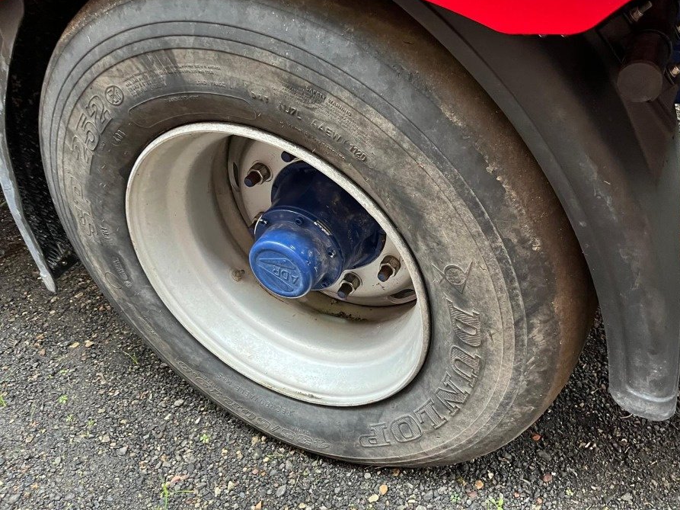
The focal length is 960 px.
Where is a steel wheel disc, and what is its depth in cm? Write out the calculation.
Pixel: (225, 287)
Edge pixels: (138, 159), (403, 386)
Apparent size = sqrt((403 - 138)^2 + (386 - 159)^2) = 349 px
Real size: about 68.0 cm
Depth = focal length * real size / apparent size = 960 * 68.0 / 349 = 187.0 cm
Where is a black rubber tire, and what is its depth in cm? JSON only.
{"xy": [381, 148], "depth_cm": 144.2}
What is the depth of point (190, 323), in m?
1.87
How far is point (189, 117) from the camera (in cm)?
156.9
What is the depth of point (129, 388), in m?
2.08
